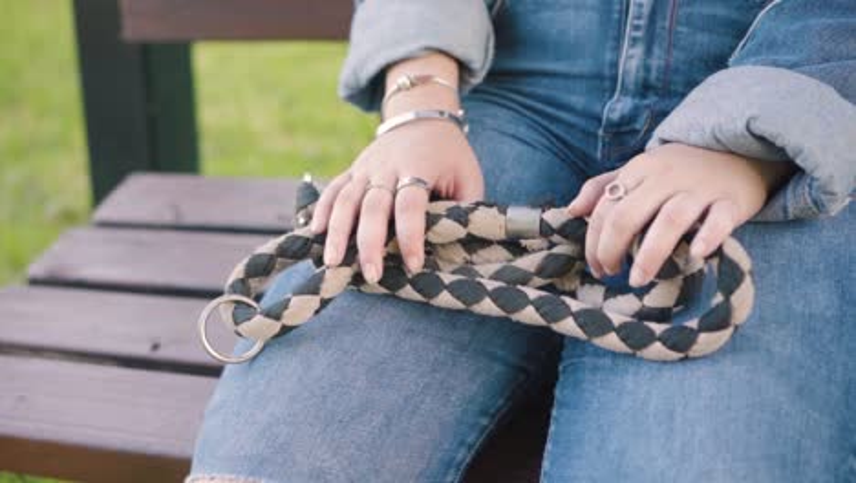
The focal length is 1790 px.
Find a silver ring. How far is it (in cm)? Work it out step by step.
Position in the image: (205, 335)
Edges: (218, 297), (235, 363)
Apparent span = sqrt((235 - 218)^2 + (363 - 297)^2) = 68 px
Real span ≈ 4.5 cm
Depth = focal length * real span / apparent span = 1790 * 4.5 / 68 = 118.5 cm
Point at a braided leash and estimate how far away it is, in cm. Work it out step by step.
Position in the image: (496, 280)
Edges: (233, 275), (749, 291)
Apparent span = sqrt((749 - 233)^2 + (291 - 275)^2) = 516 px
Real span ≈ 33.7 cm
Depth = focal length * real span / apparent span = 1790 * 33.7 / 516 = 116.9 cm
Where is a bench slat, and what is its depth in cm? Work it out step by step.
Position in the image: (143, 260)
Edges: (30, 266), (267, 238)
Apparent span = sqrt((267 - 30)^2 + (266 - 238)^2) = 239 px
Real span ≈ 21.8 cm
Depth = focal length * real span / apparent span = 1790 * 21.8 / 239 = 163.3 cm
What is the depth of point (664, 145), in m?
1.17
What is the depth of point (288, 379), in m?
1.16
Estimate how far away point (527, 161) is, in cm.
128.8
